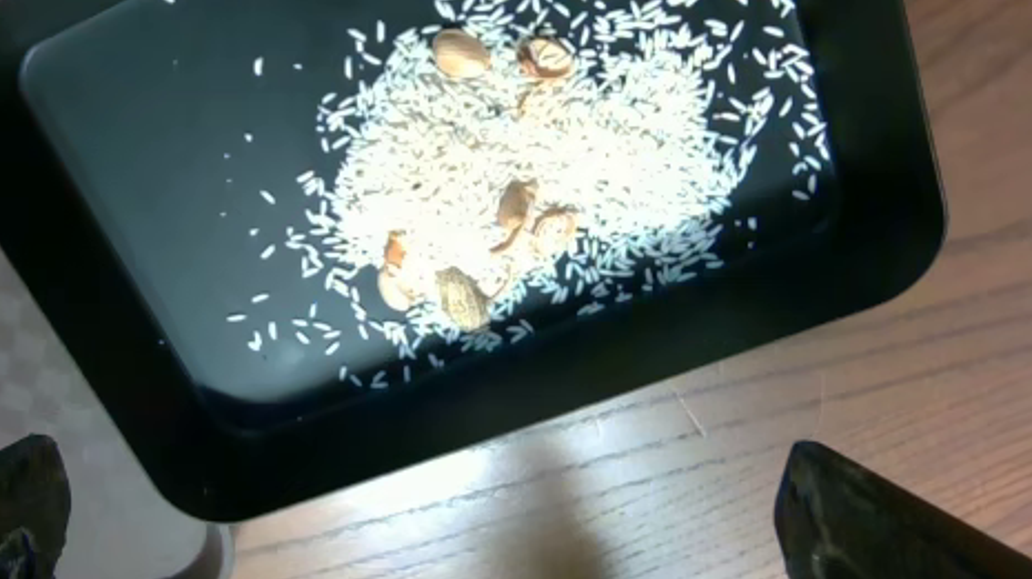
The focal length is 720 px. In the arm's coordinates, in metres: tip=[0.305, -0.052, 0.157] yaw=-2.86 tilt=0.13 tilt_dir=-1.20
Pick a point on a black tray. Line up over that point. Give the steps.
Black tray: pixel (92, 96)
Spot straight below the gripper: (420, 201)
Offset right in the image: about -0.113 m
Offset up in the image: about 0.036 m
Image right, in the arm's axes = (cos(yaw), sin(yaw)) = (cos(-2.86), sin(-2.86)) = (-0.961, -0.278)
Image up, in the arm's axes = (-sin(yaw), cos(yaw)) = (0.278, -0.961)
Move = offset right * image right + offset up * image up = -0.113 * (-0.961, -0.278) + 0.036 * (0.278, -0.961) = (0.119, -0.003) m
New position = tip + move = (0.305, -0.052) + (0.119, -0.003) = (0.424, -0.055) m
Length of the move = sqrt(0.119^2 + (-0.003)^2) = 0.119 m
Already lined up (within 0.02 m)? 0.119 >= 0.02, so no
